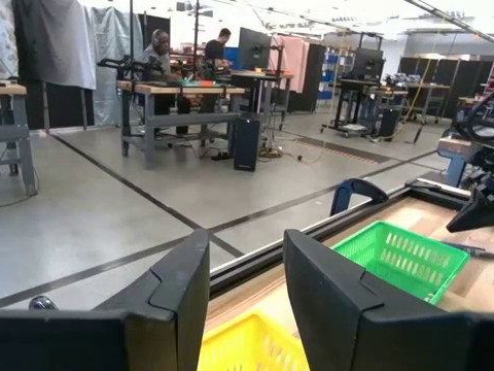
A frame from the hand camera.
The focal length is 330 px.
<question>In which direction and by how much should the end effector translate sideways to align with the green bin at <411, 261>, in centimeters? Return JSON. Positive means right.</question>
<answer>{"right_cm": 23.9}</answer>
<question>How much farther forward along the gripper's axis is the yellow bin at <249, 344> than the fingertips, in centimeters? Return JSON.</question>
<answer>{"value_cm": 10.9}</answer>
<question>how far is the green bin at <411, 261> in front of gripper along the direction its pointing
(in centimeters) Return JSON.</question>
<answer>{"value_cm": 28.0}</answer>
